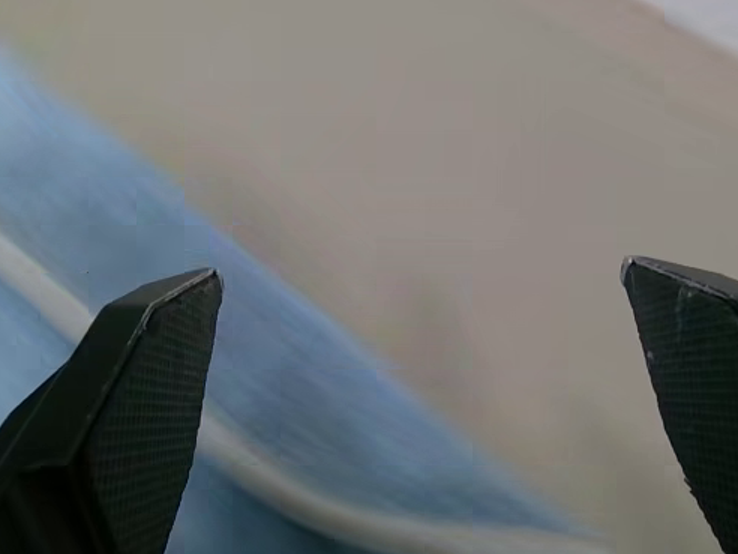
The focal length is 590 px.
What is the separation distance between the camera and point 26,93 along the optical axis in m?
0.206

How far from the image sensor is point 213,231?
0.599 ft

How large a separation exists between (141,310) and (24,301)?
9.8 cm

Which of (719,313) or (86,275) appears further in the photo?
(86,275)

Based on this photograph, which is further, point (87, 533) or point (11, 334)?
point (11, 334)

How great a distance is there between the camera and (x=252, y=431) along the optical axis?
0.142 m

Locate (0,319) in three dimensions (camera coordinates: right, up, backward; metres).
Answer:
(-0.093, -0.011, -0.149)

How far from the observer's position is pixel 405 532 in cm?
13.5

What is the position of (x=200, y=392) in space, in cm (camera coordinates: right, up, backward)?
(-2.7, -1.8, -9.5)

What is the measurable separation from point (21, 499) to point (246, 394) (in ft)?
0.300

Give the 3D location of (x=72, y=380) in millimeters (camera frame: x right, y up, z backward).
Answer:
(-33, -11, -65)

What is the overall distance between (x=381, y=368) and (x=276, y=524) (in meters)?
0.048

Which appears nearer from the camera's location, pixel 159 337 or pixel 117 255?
pixel 159 337

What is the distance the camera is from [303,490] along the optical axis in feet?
0.445

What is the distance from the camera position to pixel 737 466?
7.3 cm

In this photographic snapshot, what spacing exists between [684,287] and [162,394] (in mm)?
74

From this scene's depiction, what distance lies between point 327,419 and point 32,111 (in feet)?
0.495

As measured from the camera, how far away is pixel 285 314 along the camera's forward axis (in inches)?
6.54

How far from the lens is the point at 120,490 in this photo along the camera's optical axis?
2.59 inches

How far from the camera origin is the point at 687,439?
3.27 inches
